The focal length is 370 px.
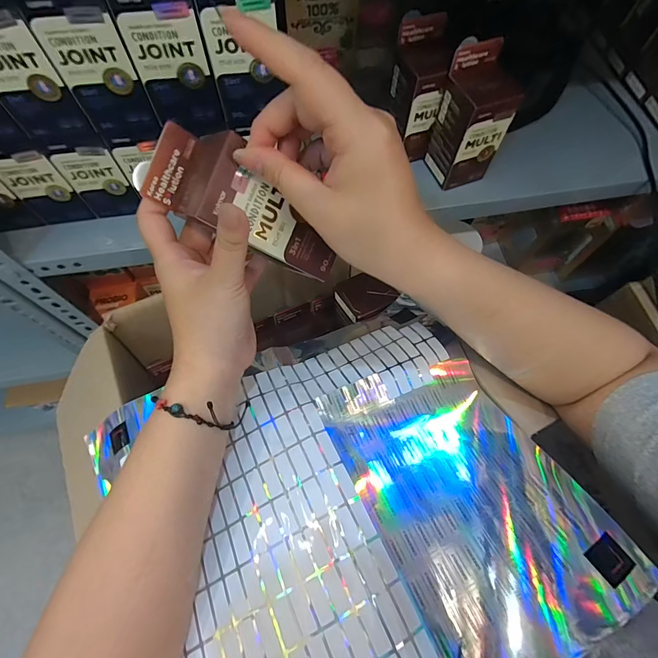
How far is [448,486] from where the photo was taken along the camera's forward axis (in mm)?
281

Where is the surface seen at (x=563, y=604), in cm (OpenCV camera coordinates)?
(14.6, 17.2, 23.0)

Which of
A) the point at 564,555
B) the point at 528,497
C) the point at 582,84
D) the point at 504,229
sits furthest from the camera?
the point at 504,229

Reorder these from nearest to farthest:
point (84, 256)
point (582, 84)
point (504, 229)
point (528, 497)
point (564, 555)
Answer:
point (564, 555) → point (528, 497) → point (84, 256) → point (582, 84) → point (504, 229)

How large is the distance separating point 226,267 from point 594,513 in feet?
0.949

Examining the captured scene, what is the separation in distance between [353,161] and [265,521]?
238 mm

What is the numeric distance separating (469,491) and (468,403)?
75 mm

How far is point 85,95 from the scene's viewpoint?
31.5 cm

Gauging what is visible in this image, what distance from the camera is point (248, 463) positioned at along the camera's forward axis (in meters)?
0.281

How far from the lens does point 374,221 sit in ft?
0.687

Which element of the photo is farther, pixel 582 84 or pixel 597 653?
pixel 582 84

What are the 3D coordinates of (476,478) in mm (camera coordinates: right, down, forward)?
(115, 117, 287)

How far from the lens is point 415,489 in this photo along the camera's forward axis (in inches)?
10.88

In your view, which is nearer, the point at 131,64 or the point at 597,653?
the point at 597,653

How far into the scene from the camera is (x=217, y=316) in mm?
241

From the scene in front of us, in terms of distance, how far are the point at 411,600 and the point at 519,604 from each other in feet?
0.226

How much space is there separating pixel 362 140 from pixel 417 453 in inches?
8.97

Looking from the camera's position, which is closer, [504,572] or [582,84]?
[504,572]

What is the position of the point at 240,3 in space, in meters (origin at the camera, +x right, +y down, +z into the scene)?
(-0.065, -0.241, 0.272)

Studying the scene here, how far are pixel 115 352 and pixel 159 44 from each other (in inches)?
10.80

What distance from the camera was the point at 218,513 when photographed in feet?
0.883

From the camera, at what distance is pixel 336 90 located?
173 millimetres

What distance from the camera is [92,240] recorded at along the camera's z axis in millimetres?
444
